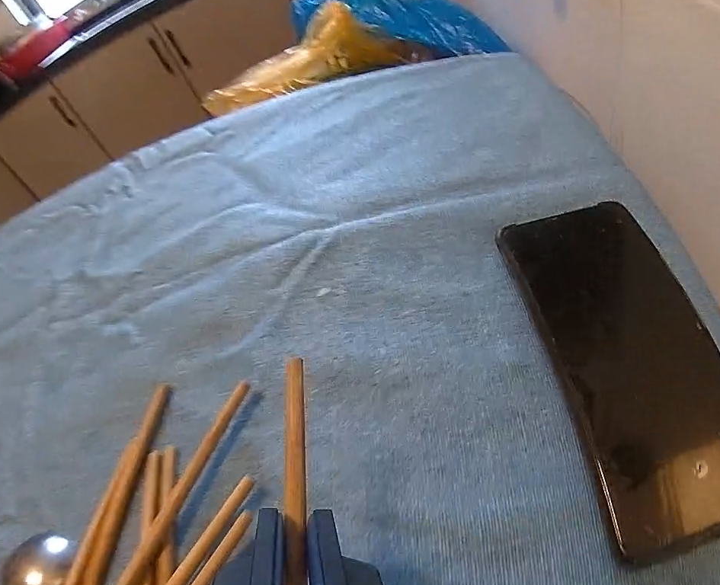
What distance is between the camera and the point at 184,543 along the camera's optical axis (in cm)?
16.4

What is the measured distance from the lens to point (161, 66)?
1171 millimetres

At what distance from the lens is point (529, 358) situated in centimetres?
18.7

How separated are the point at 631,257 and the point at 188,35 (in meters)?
1.30

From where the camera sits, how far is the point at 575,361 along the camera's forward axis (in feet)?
0.57

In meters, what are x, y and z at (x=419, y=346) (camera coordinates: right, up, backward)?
(0.026, -0.023, -0.203)

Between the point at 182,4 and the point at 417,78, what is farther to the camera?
the point at 182,4

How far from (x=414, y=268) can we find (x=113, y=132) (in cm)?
142.3

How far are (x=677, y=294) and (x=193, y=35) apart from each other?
132.4cm

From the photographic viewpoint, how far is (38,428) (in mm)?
225

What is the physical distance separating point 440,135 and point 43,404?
0.31 metres

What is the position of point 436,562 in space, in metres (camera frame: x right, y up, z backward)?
(0.030, -0.092, -0.142)

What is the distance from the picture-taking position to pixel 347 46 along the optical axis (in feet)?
2.20

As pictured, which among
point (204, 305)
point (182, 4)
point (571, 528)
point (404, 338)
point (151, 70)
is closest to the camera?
point (571, 528)

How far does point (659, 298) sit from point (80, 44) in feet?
4.79

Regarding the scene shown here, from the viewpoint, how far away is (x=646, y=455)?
143 millimetres

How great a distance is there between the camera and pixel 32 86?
3.581ft

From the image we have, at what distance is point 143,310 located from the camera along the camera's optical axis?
0.26 m

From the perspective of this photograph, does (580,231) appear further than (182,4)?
No

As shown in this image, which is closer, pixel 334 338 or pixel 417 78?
pixel 334 338

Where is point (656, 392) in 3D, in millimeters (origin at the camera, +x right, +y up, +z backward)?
(119, -31, -156)

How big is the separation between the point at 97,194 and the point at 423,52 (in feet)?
1.77

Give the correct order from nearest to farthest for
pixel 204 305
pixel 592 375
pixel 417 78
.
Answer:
1. pixel 592 375
2. pixel 204 305
3. pixel 417 78
